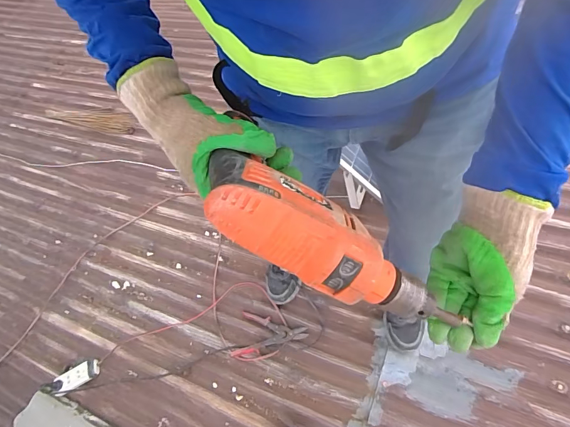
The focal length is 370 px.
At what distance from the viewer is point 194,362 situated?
3.851 feet

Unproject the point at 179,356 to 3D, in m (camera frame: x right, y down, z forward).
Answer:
(-0.342, 0.466, 1.192)

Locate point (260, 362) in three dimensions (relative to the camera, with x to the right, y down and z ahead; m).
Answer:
(-0.076, 0.463, 1.135)

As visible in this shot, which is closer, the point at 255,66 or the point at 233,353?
the point at 255,66

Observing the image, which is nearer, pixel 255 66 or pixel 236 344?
pixel 255 66

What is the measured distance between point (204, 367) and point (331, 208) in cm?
101.2

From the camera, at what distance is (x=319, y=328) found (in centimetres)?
113.0

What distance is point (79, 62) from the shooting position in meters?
2.27

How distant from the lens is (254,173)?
0.31 meters

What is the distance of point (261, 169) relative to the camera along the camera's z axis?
12.39 inches

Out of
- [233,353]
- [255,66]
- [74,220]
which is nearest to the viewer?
[255,66]

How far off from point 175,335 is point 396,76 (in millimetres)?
1165

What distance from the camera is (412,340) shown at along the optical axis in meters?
1.01

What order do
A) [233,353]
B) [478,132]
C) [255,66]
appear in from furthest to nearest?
1. [233,353]
2. [478,132]
3. [255,66]

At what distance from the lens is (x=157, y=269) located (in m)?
1.40

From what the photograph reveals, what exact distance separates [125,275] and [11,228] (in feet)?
2.44

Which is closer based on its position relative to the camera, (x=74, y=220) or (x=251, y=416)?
(x=251, y=416)

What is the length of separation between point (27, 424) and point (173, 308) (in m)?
0.57

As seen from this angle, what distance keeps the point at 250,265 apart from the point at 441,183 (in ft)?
2.94

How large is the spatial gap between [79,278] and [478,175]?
4.988ft

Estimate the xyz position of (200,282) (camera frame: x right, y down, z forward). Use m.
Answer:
(-0.307, 0.251, 1.331)

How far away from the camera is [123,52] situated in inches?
13.60

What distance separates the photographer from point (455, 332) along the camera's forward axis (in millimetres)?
374
